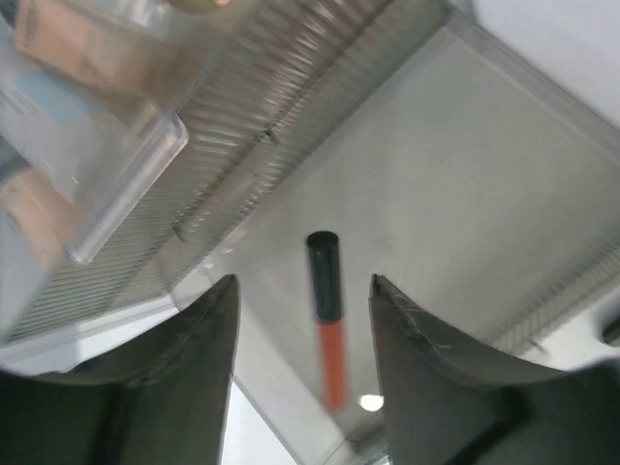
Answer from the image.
Query: Which one is more distant from the lens: the point at (581, 381) or the point at (511, 205)?
Result: The point at (511, 205).
Query: Which one is more distant from the lens: the point at (160, 405) or the point at (437, 48)?
Result: The point at (437, 48).
Query: Which one is more distant from the lens: the point at (51, 167) or the point at (596, 44)?
Result: The point at (596, 44).
Query: what depth is the point at (538, 331) at
Result: 226 millimetres.
